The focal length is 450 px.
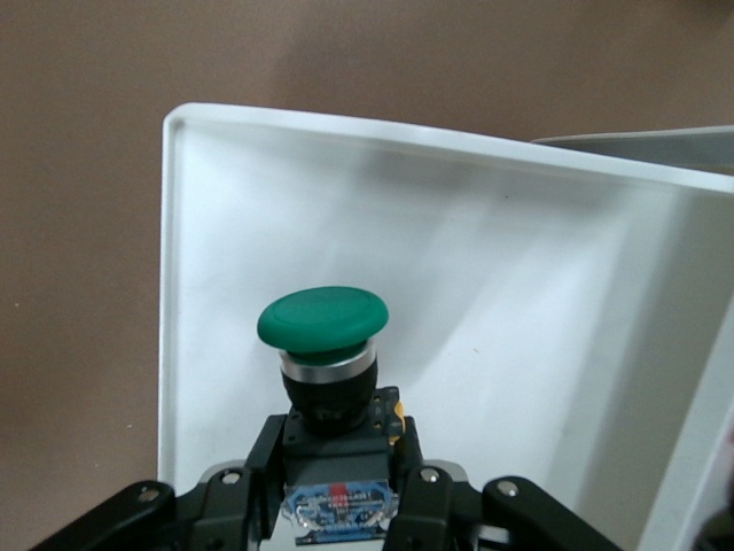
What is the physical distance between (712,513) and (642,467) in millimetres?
27

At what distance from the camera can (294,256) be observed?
18.4 centimetres

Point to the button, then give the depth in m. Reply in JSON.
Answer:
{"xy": [322, 318], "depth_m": 0.128}

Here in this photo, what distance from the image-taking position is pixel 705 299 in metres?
0.16

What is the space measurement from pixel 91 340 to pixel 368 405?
0.20 metres

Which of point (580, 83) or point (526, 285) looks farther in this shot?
point (580, 83)

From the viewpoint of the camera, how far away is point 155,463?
0.936ft

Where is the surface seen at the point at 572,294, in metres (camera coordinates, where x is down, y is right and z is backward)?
(0.008, 0.092, -0.200)

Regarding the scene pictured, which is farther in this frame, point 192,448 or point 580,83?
point 580,83

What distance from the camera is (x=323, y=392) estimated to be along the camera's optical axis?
0.13m

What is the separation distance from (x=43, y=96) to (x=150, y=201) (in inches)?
2.66

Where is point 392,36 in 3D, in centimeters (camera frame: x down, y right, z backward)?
(-12.8, 1.2, -23.4)

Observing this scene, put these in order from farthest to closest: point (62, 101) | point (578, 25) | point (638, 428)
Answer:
1. point (578, 25)
2. point (62, 101)
3. point (638, 428)

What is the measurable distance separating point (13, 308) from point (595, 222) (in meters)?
0.30

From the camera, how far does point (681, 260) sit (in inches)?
6.76

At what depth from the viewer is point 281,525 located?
0.612ft

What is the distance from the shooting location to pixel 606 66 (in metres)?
0.26

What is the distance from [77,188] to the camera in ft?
0.76
